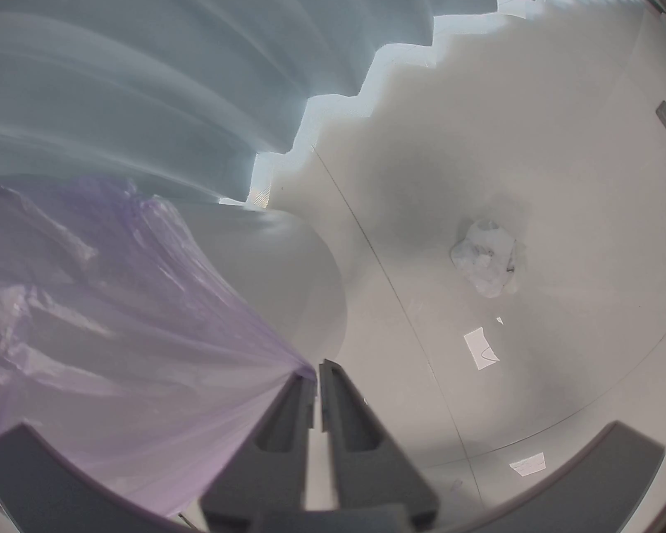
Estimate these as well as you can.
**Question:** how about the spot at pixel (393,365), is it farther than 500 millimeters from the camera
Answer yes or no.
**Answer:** no

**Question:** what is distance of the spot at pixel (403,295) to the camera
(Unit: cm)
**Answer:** ~35.0 centimeters

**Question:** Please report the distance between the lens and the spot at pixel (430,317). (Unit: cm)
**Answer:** ~32.7 centimeters

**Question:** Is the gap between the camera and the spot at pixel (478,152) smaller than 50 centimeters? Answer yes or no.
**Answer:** yes

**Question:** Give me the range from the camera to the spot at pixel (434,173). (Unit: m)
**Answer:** ~0.322 meters

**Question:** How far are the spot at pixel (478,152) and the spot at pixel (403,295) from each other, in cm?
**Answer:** ~26.9 centimeters

